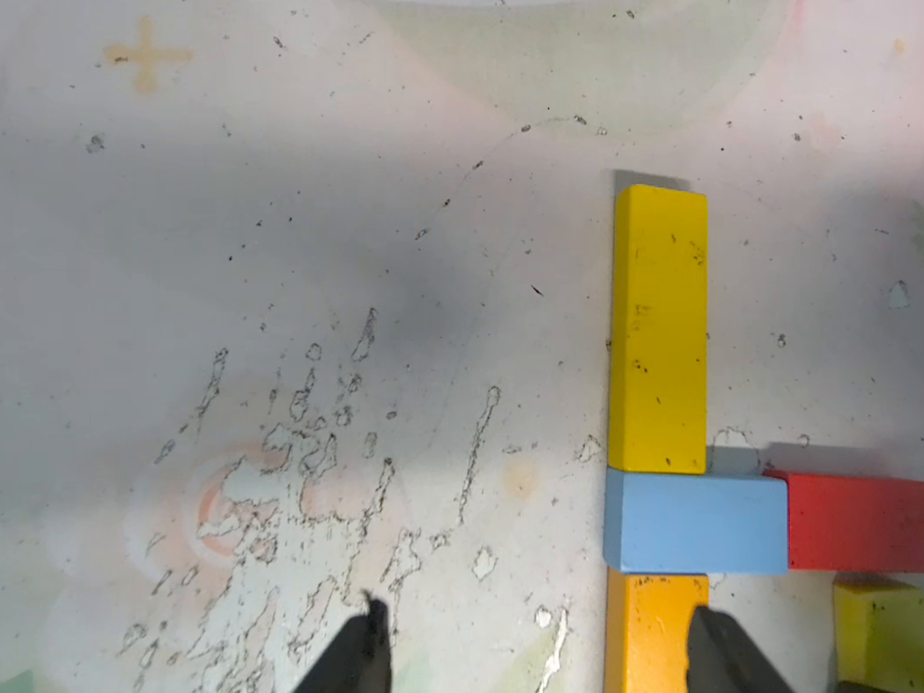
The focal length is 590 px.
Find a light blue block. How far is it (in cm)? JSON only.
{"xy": [681, 525], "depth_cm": 18.9}
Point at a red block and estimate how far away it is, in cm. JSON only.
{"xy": [857, 518], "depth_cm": 20.5}
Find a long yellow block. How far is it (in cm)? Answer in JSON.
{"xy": [886, 658], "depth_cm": 19.9}
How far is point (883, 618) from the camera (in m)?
0.201
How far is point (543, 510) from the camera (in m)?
0.194
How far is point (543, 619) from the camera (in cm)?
18.9
